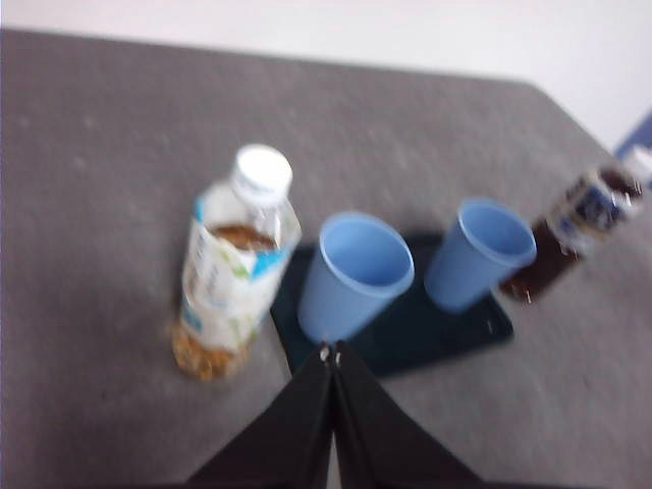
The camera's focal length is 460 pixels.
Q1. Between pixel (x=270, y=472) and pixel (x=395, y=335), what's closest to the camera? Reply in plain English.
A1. Pixel (x=270, y=472) is closer to the camera.

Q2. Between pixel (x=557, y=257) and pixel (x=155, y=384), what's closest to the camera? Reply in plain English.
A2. Pixel (x=155, y=384) is closer to the camera.

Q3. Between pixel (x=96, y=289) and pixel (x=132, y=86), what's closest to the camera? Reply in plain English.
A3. Pixel (x=96, y=289) is closer to the camera.

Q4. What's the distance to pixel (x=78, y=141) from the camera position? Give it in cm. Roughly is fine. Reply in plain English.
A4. Somewhere near 50 centimeters.

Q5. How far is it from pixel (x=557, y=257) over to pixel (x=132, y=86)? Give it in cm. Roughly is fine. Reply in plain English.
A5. That's roughly 56 centimeters.

